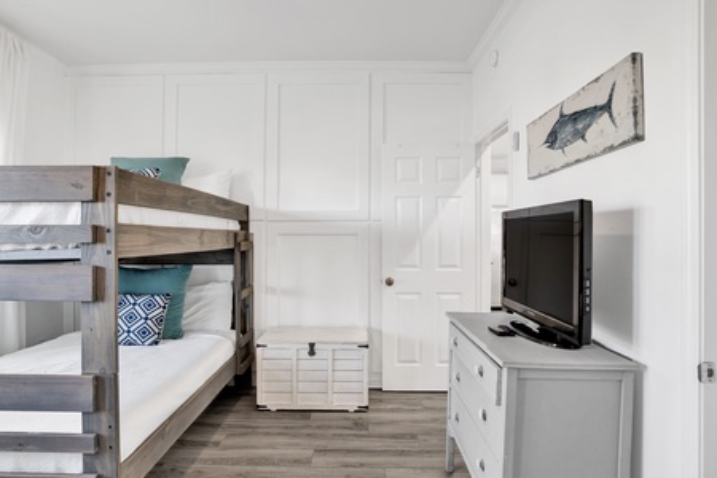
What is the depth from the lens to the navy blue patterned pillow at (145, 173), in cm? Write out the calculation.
Edge pixels: (130, 170), (161, 176)
True size parallel to the image plane: about 23.5 cm
Size in pixels = sqrt((161 - 130)^2 + (176 - 170)^2) = 32 px
Focal length: about 390 px
Depth = focal length * true size / size in pixels = 390 * 23.5 / 32 = 286.4 cm
